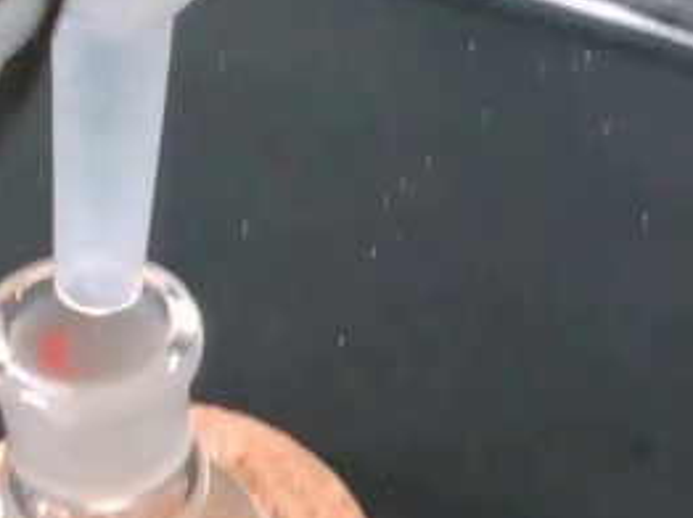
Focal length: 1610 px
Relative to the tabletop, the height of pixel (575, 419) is 0.0 centimeters.
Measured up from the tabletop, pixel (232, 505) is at 4.5 centimeters.
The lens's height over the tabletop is 24.8 centimeters.
